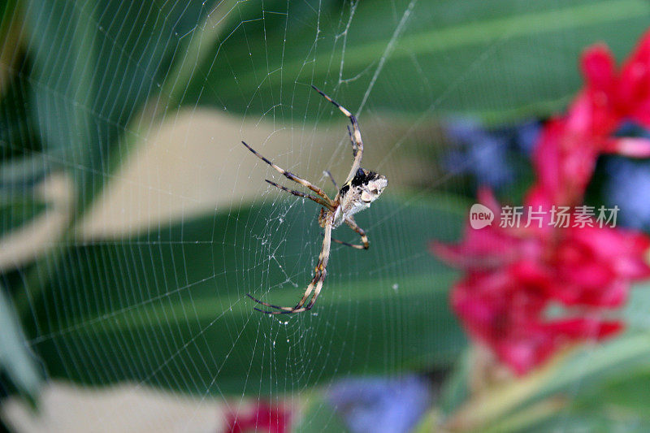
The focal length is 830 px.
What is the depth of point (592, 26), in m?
0.21
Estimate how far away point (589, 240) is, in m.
0.16
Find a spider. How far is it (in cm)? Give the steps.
Position in the image: (332, 209)
Edge pixels: (298, 311), (355, 118)
Span in pixels = sqrt((355 - 298)^2 + (311 - 118)^2) = 201 px
True span: about 3.8 cm
Distance from the camera = focal length * true span / span in pixels = 830 * 3.8 / 201 = 15.7 cm
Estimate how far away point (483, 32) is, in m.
0.21
